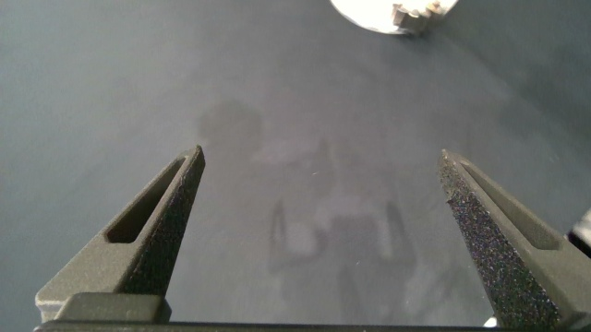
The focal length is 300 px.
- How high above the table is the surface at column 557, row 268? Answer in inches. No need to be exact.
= 8
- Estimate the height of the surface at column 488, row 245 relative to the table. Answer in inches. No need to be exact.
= 8
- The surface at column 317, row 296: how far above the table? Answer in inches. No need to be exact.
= 0
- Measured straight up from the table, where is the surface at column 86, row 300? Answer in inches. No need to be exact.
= 9
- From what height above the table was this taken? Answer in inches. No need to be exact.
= 11
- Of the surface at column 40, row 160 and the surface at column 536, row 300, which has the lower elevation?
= surface at column 40, row 160
